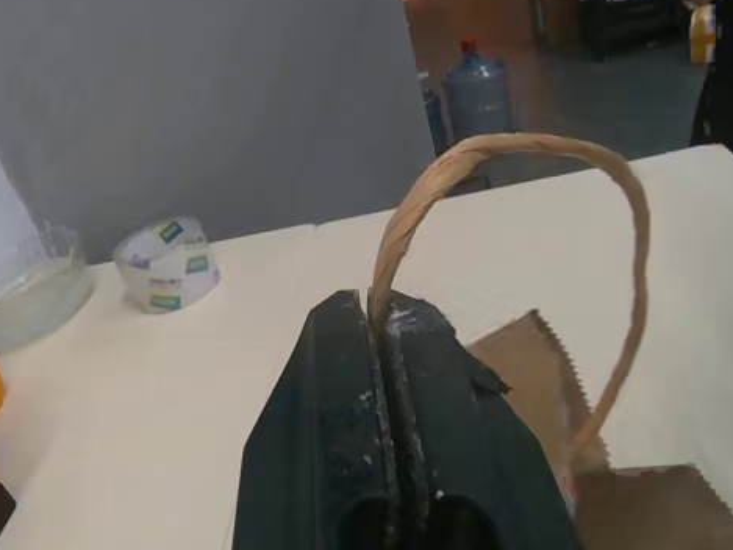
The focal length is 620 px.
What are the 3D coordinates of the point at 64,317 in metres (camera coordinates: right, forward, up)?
(-0.303, 0.594, -0.044)

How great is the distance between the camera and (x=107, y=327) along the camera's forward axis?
1.863 ft

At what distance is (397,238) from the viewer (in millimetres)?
93

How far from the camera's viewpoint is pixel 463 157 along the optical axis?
9.4cm

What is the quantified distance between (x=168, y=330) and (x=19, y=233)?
352 millimetres

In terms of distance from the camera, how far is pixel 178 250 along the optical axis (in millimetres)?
548

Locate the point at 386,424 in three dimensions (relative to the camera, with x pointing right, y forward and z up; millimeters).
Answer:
(2, 68, -16)

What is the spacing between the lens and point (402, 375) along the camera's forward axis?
72mm

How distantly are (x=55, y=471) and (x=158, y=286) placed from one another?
187 millimetres

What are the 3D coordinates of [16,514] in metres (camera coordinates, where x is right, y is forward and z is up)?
(-0.228, 0.385, -0.157)

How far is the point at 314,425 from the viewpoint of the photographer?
0.214ft

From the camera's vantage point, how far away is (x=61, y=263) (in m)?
0.615

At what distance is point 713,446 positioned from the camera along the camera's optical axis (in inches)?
12.59

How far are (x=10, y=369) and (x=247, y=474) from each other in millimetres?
576

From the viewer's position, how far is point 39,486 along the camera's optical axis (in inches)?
15.84

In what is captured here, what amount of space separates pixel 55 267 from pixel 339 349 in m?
0.620
